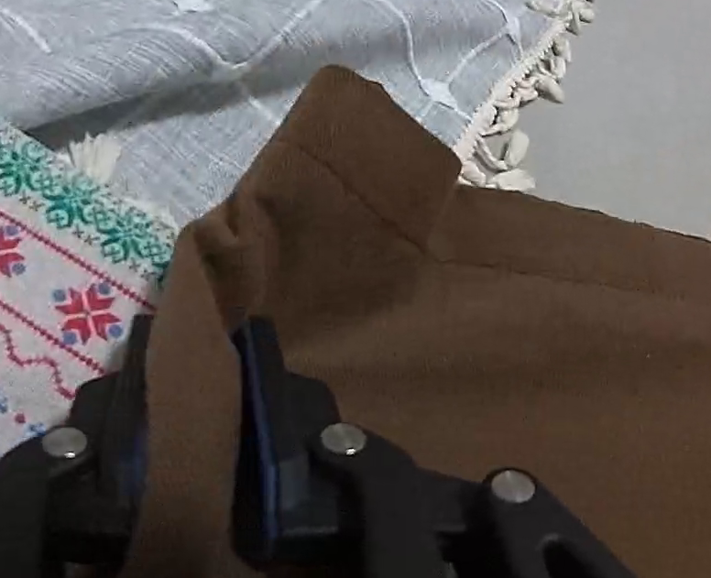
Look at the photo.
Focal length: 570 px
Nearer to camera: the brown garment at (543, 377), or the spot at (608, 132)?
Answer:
The brown garment at (543, 377).
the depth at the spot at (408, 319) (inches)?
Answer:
Approx. 5.4 inches.
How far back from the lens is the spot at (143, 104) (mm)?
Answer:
Approx. 141 millimeters.
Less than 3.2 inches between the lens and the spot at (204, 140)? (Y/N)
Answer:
N.
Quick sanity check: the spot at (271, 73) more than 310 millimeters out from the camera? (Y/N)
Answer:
N.
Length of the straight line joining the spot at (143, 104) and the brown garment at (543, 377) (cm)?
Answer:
Approx. 13.4 centimeters.
